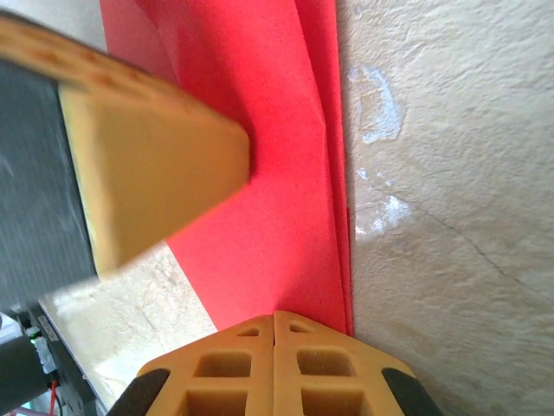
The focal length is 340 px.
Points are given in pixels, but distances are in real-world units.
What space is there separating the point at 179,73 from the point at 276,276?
2.48 inches

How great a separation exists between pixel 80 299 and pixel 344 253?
0.775ft

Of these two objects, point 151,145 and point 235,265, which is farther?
point 235,265

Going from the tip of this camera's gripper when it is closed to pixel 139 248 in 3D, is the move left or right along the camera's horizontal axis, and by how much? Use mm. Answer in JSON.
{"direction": "left", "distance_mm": 28}

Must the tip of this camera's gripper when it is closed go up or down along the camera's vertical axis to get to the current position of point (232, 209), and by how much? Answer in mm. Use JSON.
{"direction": "up", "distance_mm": 33}

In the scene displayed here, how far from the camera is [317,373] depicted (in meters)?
0.073

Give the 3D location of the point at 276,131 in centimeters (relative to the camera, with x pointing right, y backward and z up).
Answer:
(0.0, -7.6, 1.6)

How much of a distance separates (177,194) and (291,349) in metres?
0.040

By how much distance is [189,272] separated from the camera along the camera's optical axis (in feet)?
0.398

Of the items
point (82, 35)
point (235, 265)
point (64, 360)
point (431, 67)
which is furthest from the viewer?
point (64, 360)

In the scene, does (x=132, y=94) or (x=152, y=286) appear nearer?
(x=132, y=94)

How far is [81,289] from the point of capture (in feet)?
0.760

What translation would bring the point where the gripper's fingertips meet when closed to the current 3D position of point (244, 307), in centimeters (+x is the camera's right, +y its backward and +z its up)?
(-1.0, -0.9, 0.3)

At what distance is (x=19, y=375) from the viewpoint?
31.3 centimetres

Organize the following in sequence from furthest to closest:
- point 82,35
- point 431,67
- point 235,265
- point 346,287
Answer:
1. point 82,35
2. point 235,265
3. point 346,287
4. point 431,67

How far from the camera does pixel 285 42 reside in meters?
0.068

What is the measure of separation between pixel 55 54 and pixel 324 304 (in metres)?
0.077

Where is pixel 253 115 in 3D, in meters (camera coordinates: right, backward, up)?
(-0.005, -0.079, 0.021)

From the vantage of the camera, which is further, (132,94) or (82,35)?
(82,35)

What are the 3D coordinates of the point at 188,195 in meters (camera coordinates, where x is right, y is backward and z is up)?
(-0.018, -0.072, 0.002)

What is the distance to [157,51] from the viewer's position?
0.102 meters

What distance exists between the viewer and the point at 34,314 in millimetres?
360

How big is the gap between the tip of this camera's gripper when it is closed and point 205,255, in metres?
0.034

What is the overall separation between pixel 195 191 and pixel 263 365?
0.124 feet

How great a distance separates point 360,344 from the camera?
73 mm

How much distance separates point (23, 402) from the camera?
1.061 feet
